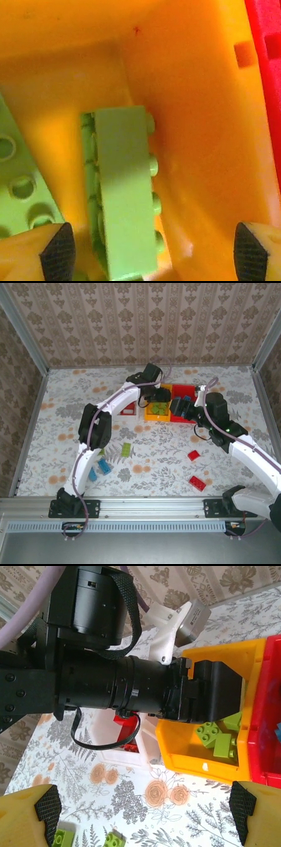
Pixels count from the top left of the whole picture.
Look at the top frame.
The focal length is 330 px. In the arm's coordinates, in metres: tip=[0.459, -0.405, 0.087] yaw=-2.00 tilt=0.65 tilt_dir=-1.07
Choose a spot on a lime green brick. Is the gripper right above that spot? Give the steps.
Lime green brick: at (124, 186)
Going straight down, the gripper lands at: (123, 218)
Offset right in the image: about 0.000 m
Offset up in the image: about 0.011 m
Image right, in the arm's axes = (cos(yaw), sin(yaw)) = (cos(-2.00), sin(-2.00)) = (-0.416, -0.909)
Image up, in the arm's axes = (-sin(yaw), cos(yaw)) = (0.909, -0.416)
Move = offset right * image right + offset up * image up = 0.000 * (-0.416, -0.909) + 0.011 * (0.909, -0.416) = (0.010, -0.005) m
Goal = tip + move = (0.459, -0.405) + (0.010, -0.005) = (0.469, -0.410) m
Length of the move = sqrt(0.010^2 + (-0.005)^2) = 0.011 m
Lined up (within 0.02 m)? 0.011 < 0.02, so yes
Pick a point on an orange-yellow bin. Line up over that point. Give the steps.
Orange-yellow bin: at (196, 19)
Going straight down, the gripper lands at: (123, 218)
Offset right in the image: about 0.011 m
Offset up in the image: about 0.063 m
Image right, in the arm's axes = (cos(yaw), sin(yaw)) = (cos(-2.00), sin(-2.00)) = (-0.416, -0.909)
Image up, in the arm's axes = (-sin(yaw), cos(yaw)) = (0.909, -0.416)
Move = offset right * image right + offset up * image up = 0.011 * (-0.416, -0.909) + 0.063 * (0.909, -0.416) = (0.053, -0.036) m
Goal = tip + move = (0.459, -0.405) + (0.053, -0.036) = (0.512, -0.441) m
Length of the move = sqrt(0.053^2 + (-0.036)^2) = 0.064 m
Lined up before the move (within 0.02 m)? 0.064 >= 0.02, so no
